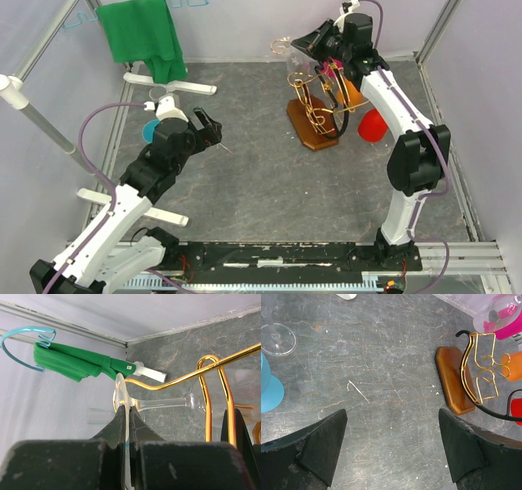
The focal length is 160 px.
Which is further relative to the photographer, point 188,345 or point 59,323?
point 59,323

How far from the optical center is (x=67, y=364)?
0.48m

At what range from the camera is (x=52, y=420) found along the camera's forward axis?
0.73m

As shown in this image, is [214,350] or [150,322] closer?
[214,350]

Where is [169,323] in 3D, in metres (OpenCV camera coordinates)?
(0.120, -0.207, 0.491)

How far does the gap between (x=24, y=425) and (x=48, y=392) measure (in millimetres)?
167

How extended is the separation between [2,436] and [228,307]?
859mm

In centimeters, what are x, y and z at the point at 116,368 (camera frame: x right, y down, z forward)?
(-4.7, -8.0, 55.5)

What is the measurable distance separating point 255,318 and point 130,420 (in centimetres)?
39.3

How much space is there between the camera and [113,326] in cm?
62.4

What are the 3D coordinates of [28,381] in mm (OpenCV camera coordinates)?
(-426, -42, 663)

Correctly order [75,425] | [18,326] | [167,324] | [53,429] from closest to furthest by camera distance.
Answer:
[167,324] → [18,326] → [53,429] → [75,425]

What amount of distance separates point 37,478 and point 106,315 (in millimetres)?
577

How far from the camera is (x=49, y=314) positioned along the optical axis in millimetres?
636

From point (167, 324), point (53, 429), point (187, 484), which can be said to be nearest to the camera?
point (187, 484)

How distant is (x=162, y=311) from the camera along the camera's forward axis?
1.385 feet

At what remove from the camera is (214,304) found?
348 millimetres

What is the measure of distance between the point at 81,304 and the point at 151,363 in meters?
0.31

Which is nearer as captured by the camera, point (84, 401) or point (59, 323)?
point (59, 323)

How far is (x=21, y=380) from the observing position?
65.1cm

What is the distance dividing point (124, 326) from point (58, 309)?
0.782 ft

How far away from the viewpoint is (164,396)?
54.1 cm

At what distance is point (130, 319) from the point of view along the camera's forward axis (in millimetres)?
526
